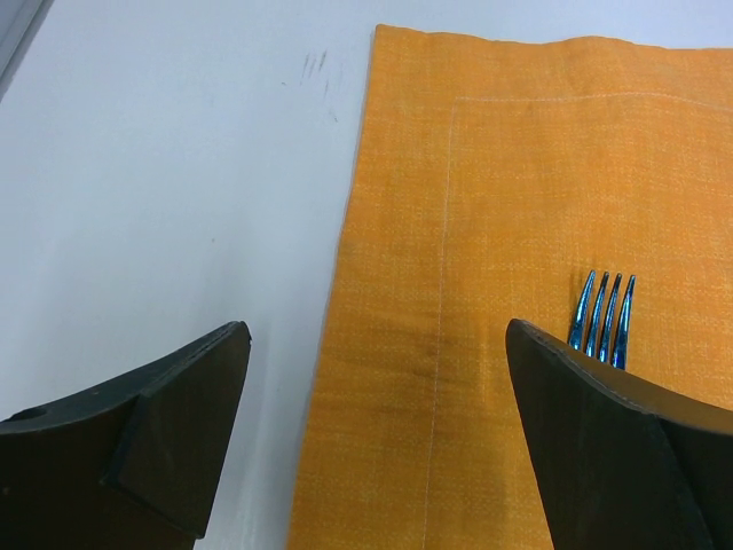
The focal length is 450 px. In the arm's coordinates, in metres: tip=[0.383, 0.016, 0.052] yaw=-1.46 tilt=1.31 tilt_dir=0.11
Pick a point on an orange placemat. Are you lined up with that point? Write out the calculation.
Orange placemat: pixel (522, 166)
Going straight down, the gripper lands at: (376, 357)
Gap right in the image ≈ 0.068 m
Gap up in the image ≈ 0.089 m
Image right, in the arm's axes = (cos(yaw), sin(yaw)) = (cos(-1.46), sin(-1.46)) = (0.111, -0.994)
Image up, in the arm's axes = (-sin(yaw), cos(yaw)) = (0.994, 0.111)
Move = gap right × image right + gap up × image up = 0.068 × (0.111, -0.994) + 0.089 × (0.994, 0.111) = (0.096, -0.058) m
New position = tip + move = (0.383, 0.016) + (0.096, -0.058) = (0.479, -0.042) m
Length of the move = √(0.096² + (-0.058)²) = 0.112 m
Lined up (within 0.02 m)? 0.112 ≥ 0.02, so no
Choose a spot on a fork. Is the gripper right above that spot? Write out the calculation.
Fork: pixel (614, 355)
Going straight down, the gripper lands at: (376, 357)
Gap right in the image ≈ 0.092 m
Gap up in the image ≈ -0.001 m
Image right, in the arm's axes = (cos(yaw), sin(yaw)) = (cos(-1.46), sin(-1.46)) = (0.111, -0.994)
Image up, in the arm's axes = (-sin(yaw), cos(yaw)) = (0.994, 0.111)
Move = gap right × image right + gap up × image up = 0.092 × (0.111, -0.994) + (-0.001) × (0.994, 0.111) = (0.009, -0.092) m
New position = tip + move = (0.383, 0.016) + (0.009, -0.092) = (0.392, -0.076) m
Length of the move = √(0.009² + (-0.092)²) = 0.092 m
Lined up (within 0.02 m)? 0.092 ≥ 0.02, so no
